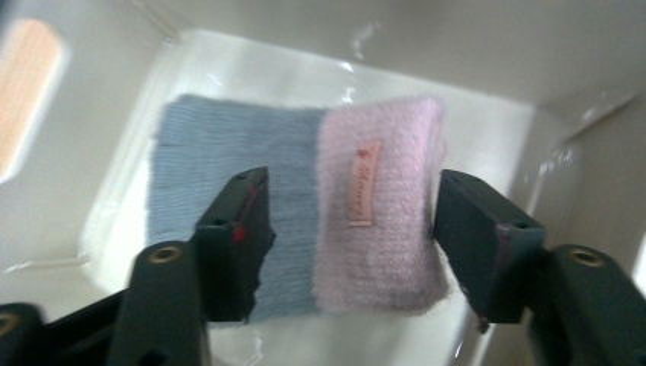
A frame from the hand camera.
**which one closer to camera, the spot at (316,54) or the spot at (454,191)?**
the spot at (454,191)

**Checking: how far is the spot at (40,81) from my camera right now?**
0.165 metres

**In this picture, how far from the camera is the spot at (619,87)?**
0.119 metres

**What distance separates the spot at (314,151) from the camera?**
0.151 metres

**Estimate depth: the spot at (460,95).**
0.163 metres

**Distance between the spot at (460,95) and the spot at (416,35) please**
0.040 metres

**How far away does the spot at (416,35) sit from the point where this was shot?**
0.143 metres

